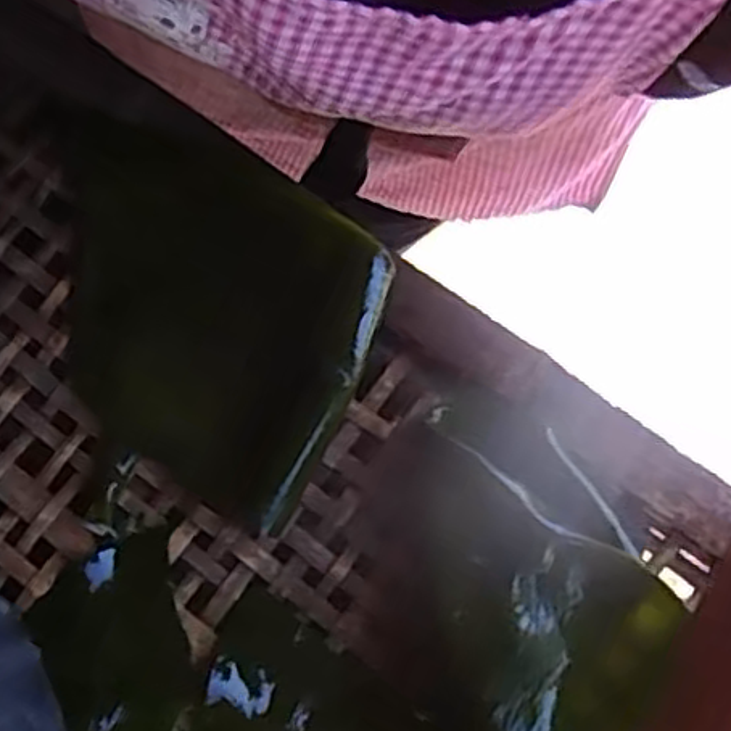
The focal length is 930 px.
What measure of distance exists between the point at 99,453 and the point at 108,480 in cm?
1.4

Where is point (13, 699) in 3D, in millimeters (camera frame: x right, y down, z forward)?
(-125, 118, 321)

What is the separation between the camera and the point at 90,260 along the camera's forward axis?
0.455 m

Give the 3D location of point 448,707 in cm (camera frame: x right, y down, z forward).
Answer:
(3.3, 15.2, 44.3)

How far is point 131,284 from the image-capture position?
455 millimetres

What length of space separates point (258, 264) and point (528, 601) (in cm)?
20.3

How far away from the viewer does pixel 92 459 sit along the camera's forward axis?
441mm

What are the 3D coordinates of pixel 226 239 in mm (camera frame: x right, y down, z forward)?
(-72, -65, 462)

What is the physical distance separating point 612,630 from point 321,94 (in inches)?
11.11

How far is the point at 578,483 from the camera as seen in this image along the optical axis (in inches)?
18.66

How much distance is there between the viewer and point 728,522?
0.470 m

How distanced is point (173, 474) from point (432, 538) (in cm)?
12.7

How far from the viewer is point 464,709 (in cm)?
44.4

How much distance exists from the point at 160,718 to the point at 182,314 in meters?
0.188

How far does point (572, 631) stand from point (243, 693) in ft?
0.503

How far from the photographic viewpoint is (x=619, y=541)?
18.31 inches

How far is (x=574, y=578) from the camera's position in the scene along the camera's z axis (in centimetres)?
46.3

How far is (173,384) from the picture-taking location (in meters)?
0.452
